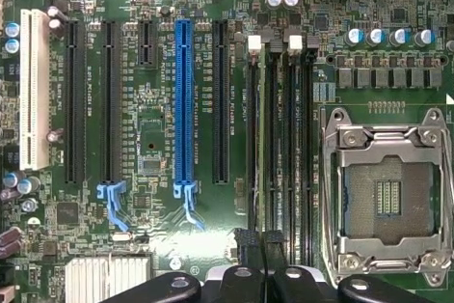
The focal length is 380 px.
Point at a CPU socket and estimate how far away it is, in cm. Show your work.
Location: (390, 214)
Edges: (392, 125), (392, 272)
Size in pixels = 272 − 125 = 147 px
Physical size ≈ 8.4 cm
Depth = focal length × physical size / size in pixels = 380 × 8.4 / 147 = 21.7 cm
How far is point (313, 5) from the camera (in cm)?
22.1
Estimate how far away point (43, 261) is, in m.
0.215
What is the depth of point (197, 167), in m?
0.218
